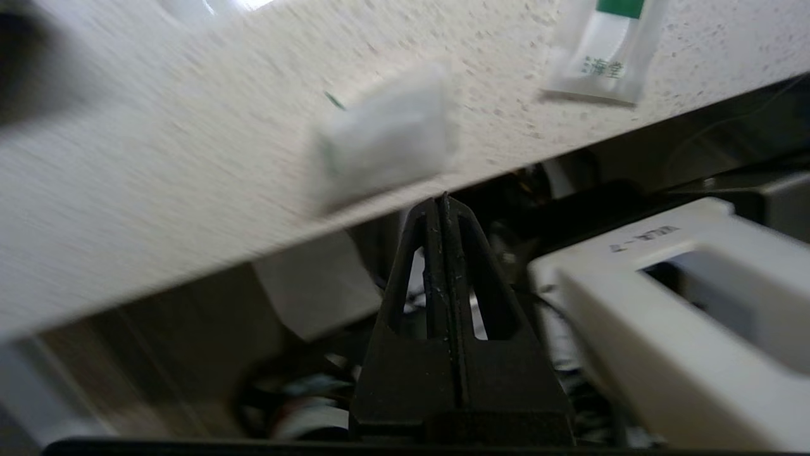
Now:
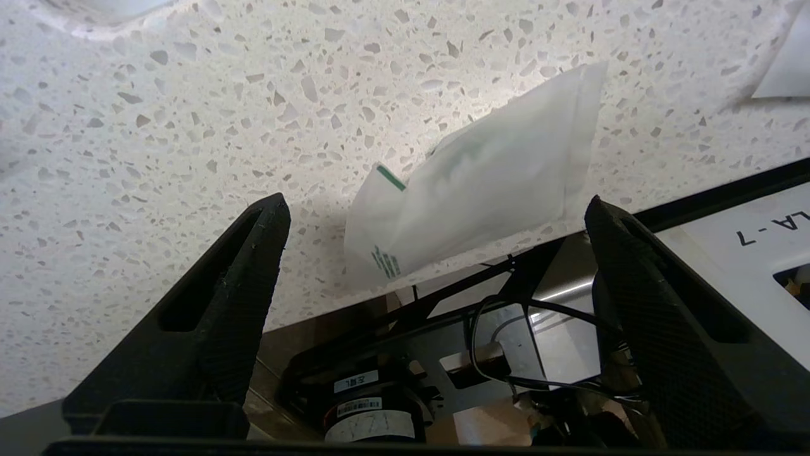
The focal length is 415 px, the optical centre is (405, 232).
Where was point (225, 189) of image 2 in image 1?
[232, 125]
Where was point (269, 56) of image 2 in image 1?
[271, 42]
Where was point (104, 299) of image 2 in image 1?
[128, 209]
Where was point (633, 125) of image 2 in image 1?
[482, 105]
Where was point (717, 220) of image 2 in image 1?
[599, 239]
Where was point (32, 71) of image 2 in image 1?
[143, 38]
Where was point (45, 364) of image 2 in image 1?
[63, 269]
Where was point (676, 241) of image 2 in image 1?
[570, 254]
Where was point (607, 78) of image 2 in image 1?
[459, 73]
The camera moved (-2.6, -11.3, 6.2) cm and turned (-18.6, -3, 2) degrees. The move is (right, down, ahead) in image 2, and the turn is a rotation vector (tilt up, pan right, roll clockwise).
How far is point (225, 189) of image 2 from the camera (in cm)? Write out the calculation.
Same point in image 1: (232, 125)
Lens distortion: small
With the camera's turn undone = (232, 125) rotated by (18.6, 3, -2) degrees = (227, -26)
Shift in y = -26 − 189 = -215 px
Pixels from centre = -26 − 232 = -258 px
Depth = (focal length × move down − pixels from centre × move ahead) / shift = (415 × (-11.3) − (-258) × 6.2) / (-215) = (-4689.5 − (-1599.6)) / (-215) = -3089.9 / (-215) = 14.4 cm
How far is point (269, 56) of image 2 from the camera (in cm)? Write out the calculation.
Same point in image 1: (271, 42)
Lens distortion: small
With the camera's turn undone = (271, 42) rotated by (18.6, 3, -2) degrees = (255, -145)
Shift in y = -145 − 56 = -201 px
Pixels from centre = -145 − 232 = -377 px
Depth = (focal length × move down − pixels from centre × move ahead) / shift = (415 × (-11.3) − (-377) × 6.2) / (-201) = (-4689.5 − (-2337.4)) / (-201) = -2352.1 / (-201) = 11.7 cm
